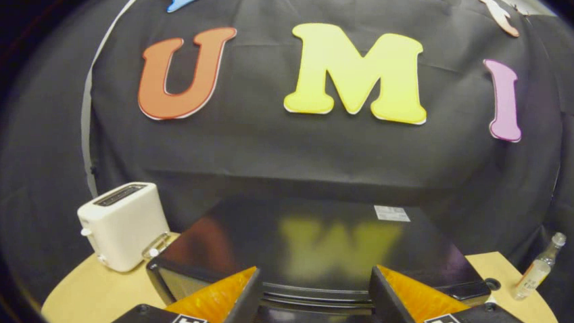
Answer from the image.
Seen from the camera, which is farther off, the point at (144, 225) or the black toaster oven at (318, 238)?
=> Looks like the point at (144, 225).
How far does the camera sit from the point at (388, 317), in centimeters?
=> Roughly 7.7 cm from the viewpoint.
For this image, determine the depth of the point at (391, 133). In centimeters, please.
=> About 47.9 cm.
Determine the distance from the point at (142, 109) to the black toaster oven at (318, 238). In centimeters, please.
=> That's roughly 63.7 cm.
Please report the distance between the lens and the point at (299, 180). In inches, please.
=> 20.1 in.
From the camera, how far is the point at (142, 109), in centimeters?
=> 52.9 cm.
